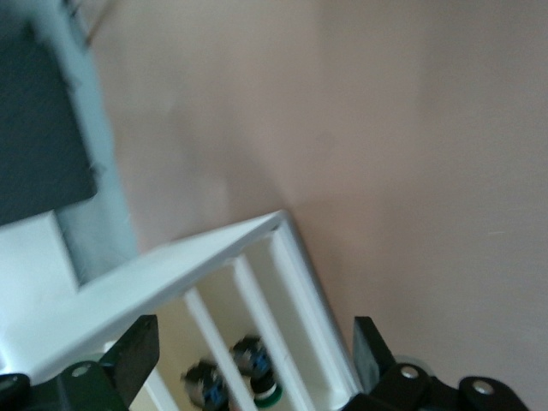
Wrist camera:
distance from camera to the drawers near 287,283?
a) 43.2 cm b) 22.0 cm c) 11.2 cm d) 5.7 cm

a

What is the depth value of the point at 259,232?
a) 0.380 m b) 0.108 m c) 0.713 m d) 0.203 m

a

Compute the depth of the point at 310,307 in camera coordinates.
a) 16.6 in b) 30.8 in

a

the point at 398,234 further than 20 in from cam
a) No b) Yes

a

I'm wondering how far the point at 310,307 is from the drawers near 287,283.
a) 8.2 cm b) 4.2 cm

b

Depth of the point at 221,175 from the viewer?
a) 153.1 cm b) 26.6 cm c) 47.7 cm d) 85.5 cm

c

